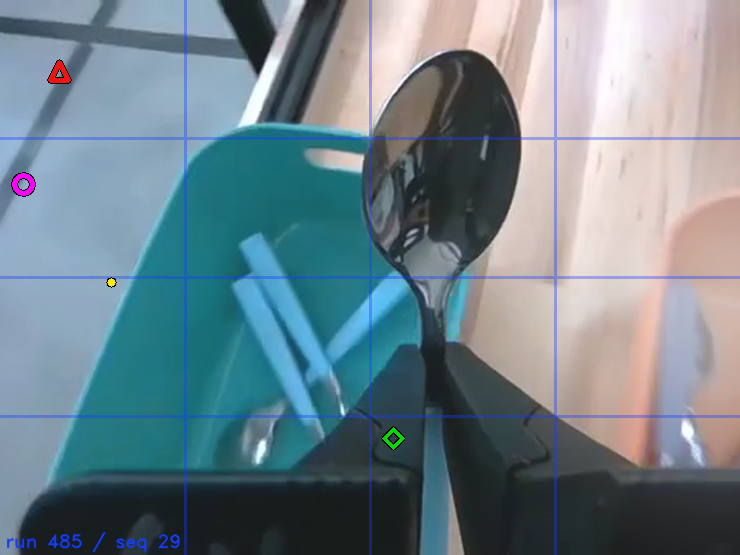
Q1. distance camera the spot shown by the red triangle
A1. The camera is 165.0 cm from the spot shown by the red triangle.

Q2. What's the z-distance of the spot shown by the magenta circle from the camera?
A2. About 151.8 cm.

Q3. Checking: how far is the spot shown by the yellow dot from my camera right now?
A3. I'd say 133.8 cm.

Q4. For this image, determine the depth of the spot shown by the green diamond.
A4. 6.4 cm from the camera.

